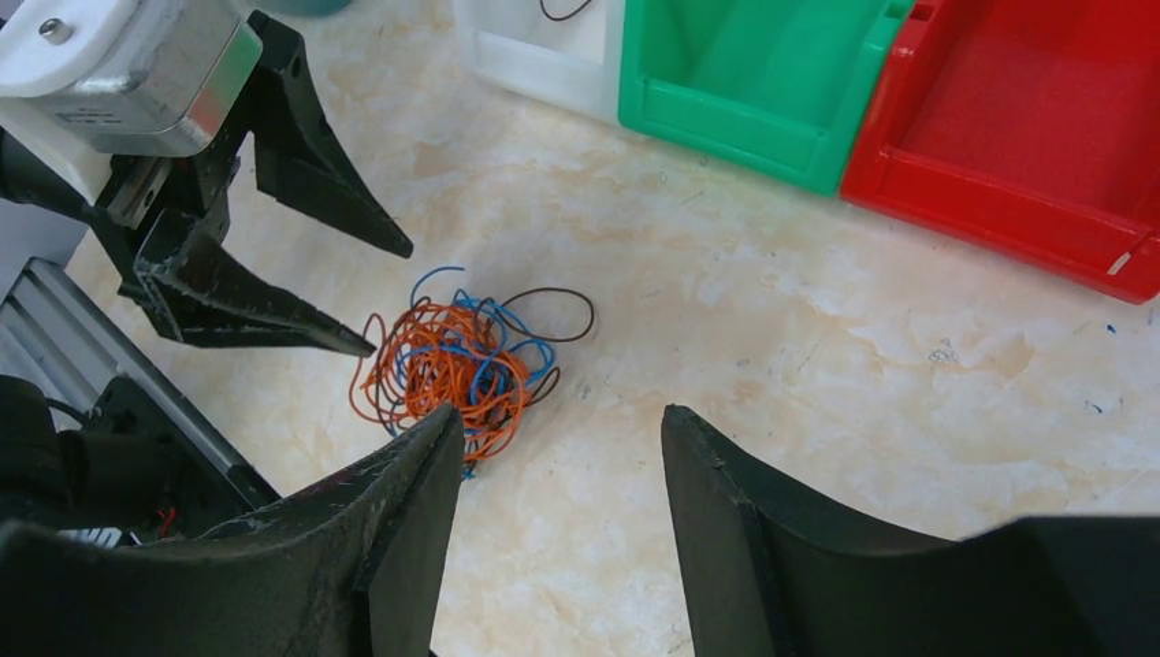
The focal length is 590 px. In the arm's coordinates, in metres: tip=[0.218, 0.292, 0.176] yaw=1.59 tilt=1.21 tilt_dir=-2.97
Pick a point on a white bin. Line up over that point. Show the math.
White bin: pixel (545, 58)
Where the gripper would land: (691, 466)
Gap right in the image ≈ -0.057 m
Gap up in the image ≈ 0.220 m
Image right, in the arm's axes = (cos(yaw), sin(yaw)) = (cos(1.59), sin(1.59)) = (-0.019, 1.000)
Image up, in the arm's axes = (-sin(yaw), cos(yaw)) = (-1.000, -0.019)
Move = gap right * image right + gap up * image up = -0.057 * (-0.019, 1.000) + 0.220 * (-1.000, -0.019) = (-0.219, -0.061) m
New position = tip + move = (0.218, 0.292) + (-0.219, -0.061) = (-0.001, 0.231) m
Distance to move = sqrt((-0.219)^2 + (-0.061)^2) = 0.227 m
Lined up already (within 0.02 m)? 0.227 >= 0.02, so no
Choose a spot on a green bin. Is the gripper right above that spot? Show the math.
Green bin: pixel (747, 71)
Where the gripper would land: (691, 466)
Gap right in the image ≈ 0.047 m
Gap up in the image ≈ 0.212 m
Image right, in the arm's axes = (cos(yaw), sin(yaw)) = (cos(1.59), sin(1.59)) = (-0.019, 1.000)
Image up, in the arm's axes = (-sin(yaw), cos(yaw)) = (-1.000, -0.019)
Move = gap right * image right + gap up * image up = 0.047 * (-0.019, 1.000) + 0.212 * (-1.000, -0.019) = (-0.213, 0.043) m
New position = tip + move = (0.218, 0.292) + (-0.213, 0.043) = (0.005, 0.335) m
Distance to move = sqrt((-0.213)^2 + 0.043^2) = 0.217 m
Lined up (within 0.02 m)? 0.217 >= 0.02, so no
